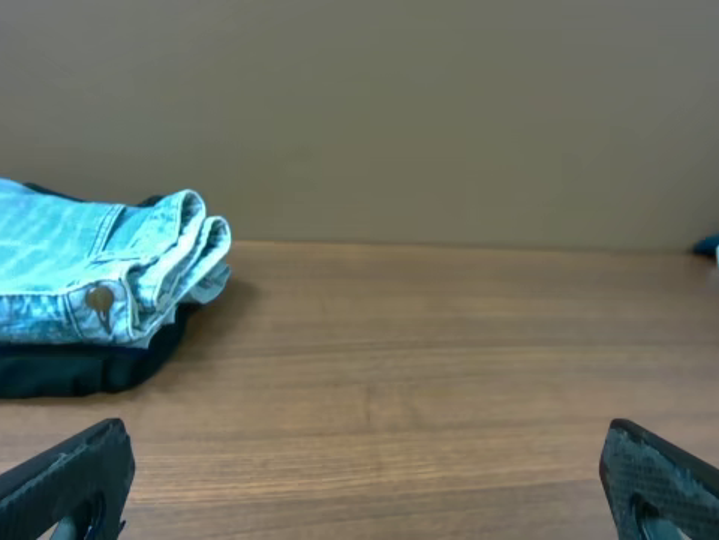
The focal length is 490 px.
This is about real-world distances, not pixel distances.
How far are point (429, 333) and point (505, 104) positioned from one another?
0.989 feet

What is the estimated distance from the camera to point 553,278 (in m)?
0.610

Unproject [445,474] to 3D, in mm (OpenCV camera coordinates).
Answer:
(58, 137, 322)

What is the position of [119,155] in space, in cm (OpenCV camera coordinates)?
(-27.2, -12.9, 55.4)

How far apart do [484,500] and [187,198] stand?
1.186 feet

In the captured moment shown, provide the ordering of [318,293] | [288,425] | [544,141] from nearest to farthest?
[288,425], [318,293], [544,141]

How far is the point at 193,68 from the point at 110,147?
13.3cm

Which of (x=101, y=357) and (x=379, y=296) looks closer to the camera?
(x=101, y=357)

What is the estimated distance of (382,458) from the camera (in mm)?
330

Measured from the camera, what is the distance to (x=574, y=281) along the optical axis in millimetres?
607

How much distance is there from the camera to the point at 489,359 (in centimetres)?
44.2

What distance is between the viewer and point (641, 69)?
1.898 feet

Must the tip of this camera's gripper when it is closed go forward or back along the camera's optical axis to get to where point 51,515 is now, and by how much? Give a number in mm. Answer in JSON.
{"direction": "back", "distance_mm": 22}

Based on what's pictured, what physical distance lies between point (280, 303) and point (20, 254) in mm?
229

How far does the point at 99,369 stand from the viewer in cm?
34.2

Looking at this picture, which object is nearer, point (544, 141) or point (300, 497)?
point (300, 497)

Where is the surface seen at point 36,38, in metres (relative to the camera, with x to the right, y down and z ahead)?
(-0.323, -0.232, 0.491)

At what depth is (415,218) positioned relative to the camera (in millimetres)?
641

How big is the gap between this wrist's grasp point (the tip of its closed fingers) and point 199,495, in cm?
24.3

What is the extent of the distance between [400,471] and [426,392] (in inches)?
3.35

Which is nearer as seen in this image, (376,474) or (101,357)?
(376,474)

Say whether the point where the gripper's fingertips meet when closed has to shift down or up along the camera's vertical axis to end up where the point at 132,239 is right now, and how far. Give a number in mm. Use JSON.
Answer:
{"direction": "up", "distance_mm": 62}

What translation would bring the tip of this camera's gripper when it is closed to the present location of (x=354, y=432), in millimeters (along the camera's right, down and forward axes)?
(-5, 83, 254)

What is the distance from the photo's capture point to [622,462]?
0.285 ft

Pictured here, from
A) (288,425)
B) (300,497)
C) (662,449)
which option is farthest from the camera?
(288,425)

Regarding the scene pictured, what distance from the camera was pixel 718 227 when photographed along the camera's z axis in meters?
0.722

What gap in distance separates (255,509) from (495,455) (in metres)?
0.167
